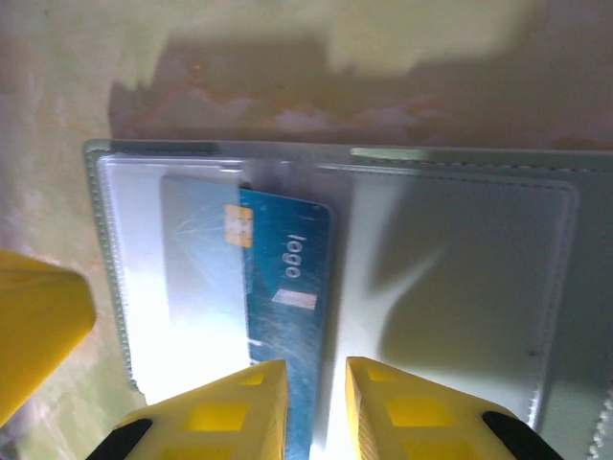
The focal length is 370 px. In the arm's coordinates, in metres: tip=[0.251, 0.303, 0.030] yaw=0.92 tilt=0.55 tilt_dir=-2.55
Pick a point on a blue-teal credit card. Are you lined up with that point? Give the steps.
Blue-teal credit card: at (256, 246)
Where the gripper would land: (329, 361)
Offset right in the picture ≈ -0.019 m
Offset up in the picture ≈ 0.031 m
Picture right, in the arm's axes = (cos(yaw), sin(yaw)) = (cos(0.92), sin(0.92)) = (0.606, 0.796)
Picture up, in the arm's axes = (-sin(yaw), cos(yaw)) = (-0.796, 0.606)
Move = offset right · picture right + offset up · picture up = -0.019 · (0.606, 0.796) + 0.031 · (-0.796, 0.606) = (-0.036, 0.004) m
Target = tip + move = (0.251, 0.303) + (-0.036, 0.004) = (0.215, 0.307) m
Distance to move = √((-0.036)² + 0.004²) = 0.036 m
Lined up (within 0.02 m)? 0.036 ≥ 0.02, so no
